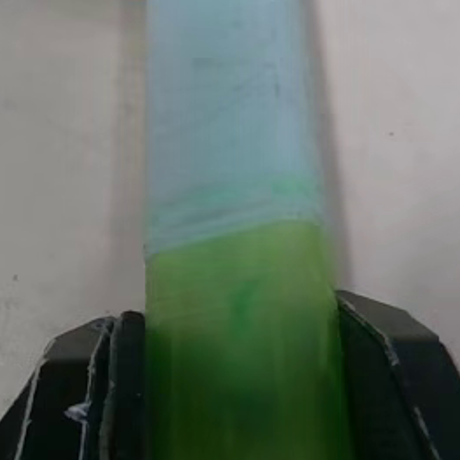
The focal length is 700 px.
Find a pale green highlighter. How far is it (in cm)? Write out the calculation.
Location: (233, 184)
Edges: (147, 189), (323, 173)
Apparent size = √((323 - 147)² + (189 - 173)²) = 177 px
True size ≈ 2.5 cm
Depth = focal length · true size / apparent size = 700 · 2.5 / 177 = 9.9 cm
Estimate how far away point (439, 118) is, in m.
0.124
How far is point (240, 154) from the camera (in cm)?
9.8
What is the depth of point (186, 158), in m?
0.101
